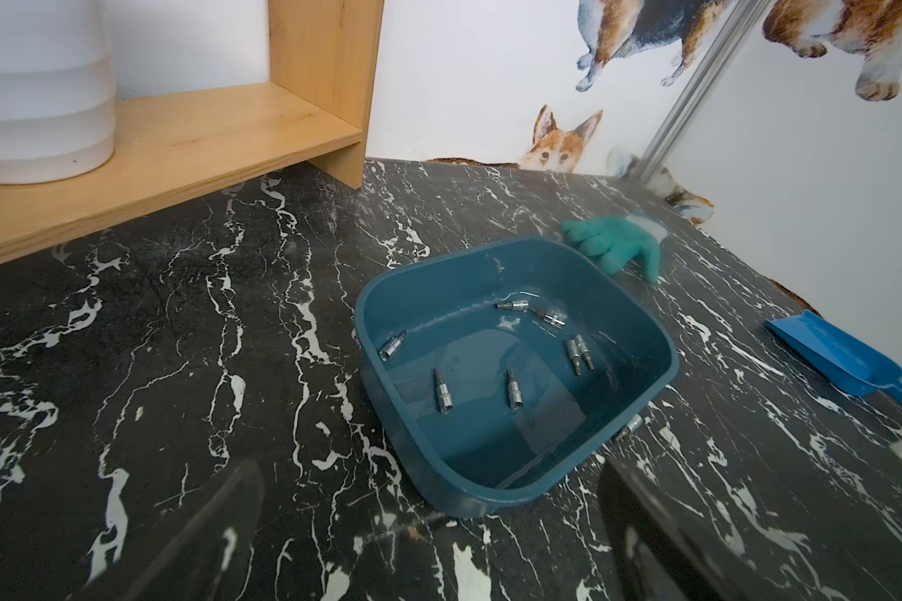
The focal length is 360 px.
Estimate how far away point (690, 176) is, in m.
0.742
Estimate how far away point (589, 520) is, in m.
0.243
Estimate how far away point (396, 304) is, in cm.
29.2
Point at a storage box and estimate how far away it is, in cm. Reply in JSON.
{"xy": [486, 497], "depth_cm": 17.6}
